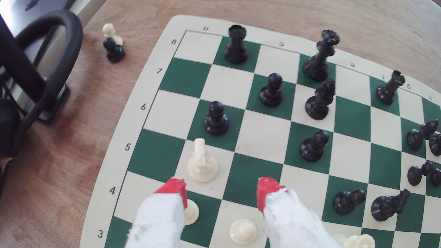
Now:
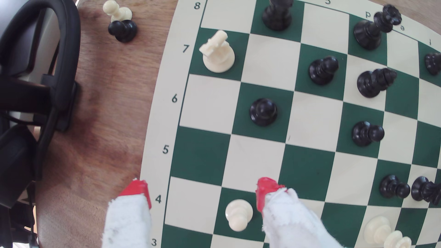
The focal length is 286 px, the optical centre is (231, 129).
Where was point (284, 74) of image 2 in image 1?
[237, 96]
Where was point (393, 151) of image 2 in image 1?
[346, 170]
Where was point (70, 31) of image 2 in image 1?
[74, 39]
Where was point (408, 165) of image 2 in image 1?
[364, 183]
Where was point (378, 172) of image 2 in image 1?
[330, 187]
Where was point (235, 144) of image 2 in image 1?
[188, 148]
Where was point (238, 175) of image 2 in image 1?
[188, 176]
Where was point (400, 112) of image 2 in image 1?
[351, 134]
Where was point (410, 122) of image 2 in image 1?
[362, 144]
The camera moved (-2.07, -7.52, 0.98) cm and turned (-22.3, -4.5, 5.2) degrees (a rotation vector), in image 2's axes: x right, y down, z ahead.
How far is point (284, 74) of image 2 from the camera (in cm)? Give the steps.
In image 1: (237, 96)
Lens distortion: small
Corrected for the turn = (237, 96) rotated by (22.3, 4.5, -5.2) degrees = (253, -31)
Disparity in y = -31 − 74 = -105 px
Pixels from centre = -31 − 129 = -160 px
Depth = (focal length × move down − pixels from centre × move ahead) ÷ disparity = (286 × (-7.52) − (-160) × 0.98) ÷ (-105) = (-2150.72 − (-156.8)) ÷ (-105) = -1993.92 ÷ (-105) = 19.0 cm
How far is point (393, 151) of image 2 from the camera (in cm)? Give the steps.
In image 1: (346, 170)
Lens distortion: too large to triangulate
Depth ≈ 18.7 cm
